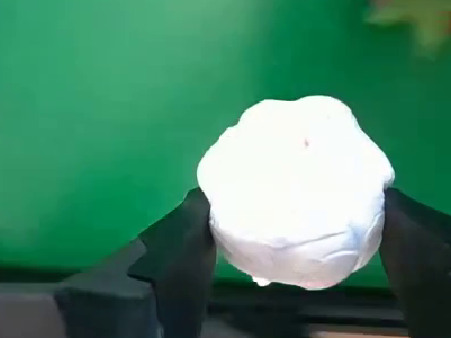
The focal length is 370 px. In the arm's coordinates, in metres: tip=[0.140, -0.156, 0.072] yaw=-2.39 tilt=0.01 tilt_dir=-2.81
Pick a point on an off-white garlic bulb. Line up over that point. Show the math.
Off-white garlic bulb: pixel (296, 187)
Going straight down, the gripper lands at: (291, 209)
Offset right in the picture: about -0.001 m
Offset up in the picture: about 0.015 m
Picture right, in the arm's axes = (cos(yaw), sin(yaw)) = (cos(-2.39), sin(-2.39)) = (-0.731, -0.683)
Picture up, in the arm's axes = (-sin(yaw), cos(yaw)) = (0.683, -0.731)
Move = offset right * picture right + offset up * picture up = -0.001 * (-0.731, -0.683) + 0.015 * (0.683, -0.731) = (0.011, -0.010) m
New position = tip + move = (0.140, -0.156) + (0.011, -0.010) = (0.151, -0.166) m
Length of the move = sqrt(0.011^2 + (-0.010)^2) = 0.015 m
Lined up before the move (within 0.02 m)? 0.015 < 0.02, so yes
